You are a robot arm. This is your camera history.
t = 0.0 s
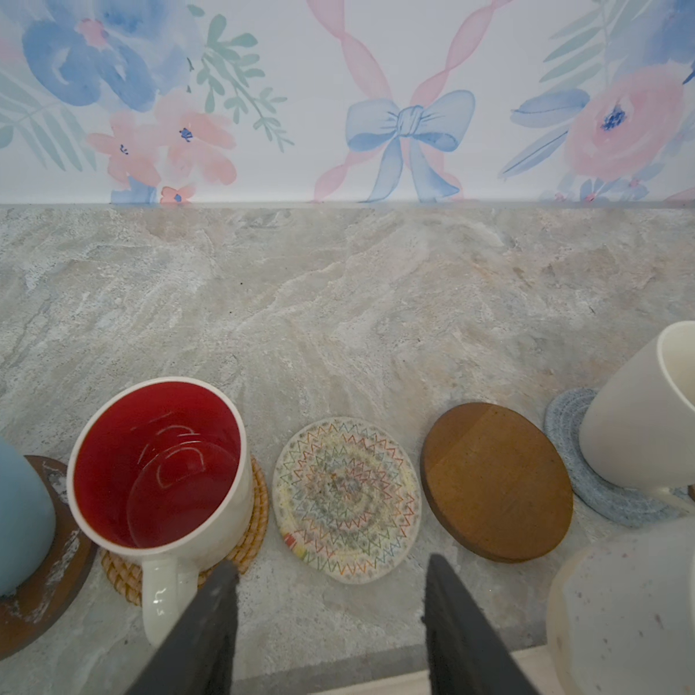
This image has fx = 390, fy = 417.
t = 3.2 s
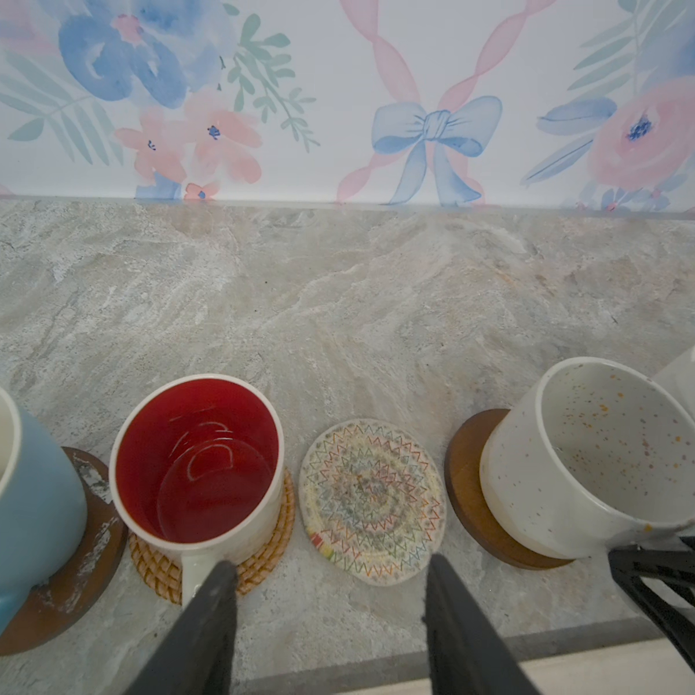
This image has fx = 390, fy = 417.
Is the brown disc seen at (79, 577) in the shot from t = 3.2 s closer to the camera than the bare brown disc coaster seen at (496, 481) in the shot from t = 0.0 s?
Yes
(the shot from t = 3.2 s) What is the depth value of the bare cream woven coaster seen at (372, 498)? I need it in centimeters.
Around 27.1 centimetres
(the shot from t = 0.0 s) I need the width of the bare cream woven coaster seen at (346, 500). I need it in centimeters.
Around 10.2 centimetres
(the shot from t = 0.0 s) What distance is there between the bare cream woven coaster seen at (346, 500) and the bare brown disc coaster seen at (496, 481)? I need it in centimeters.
Around 11.0 centimetres
